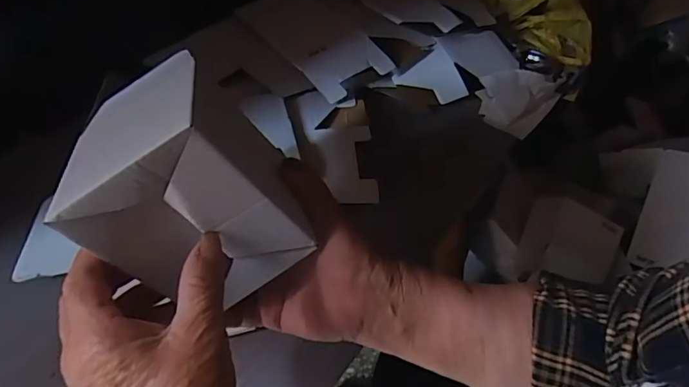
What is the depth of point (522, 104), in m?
0.64
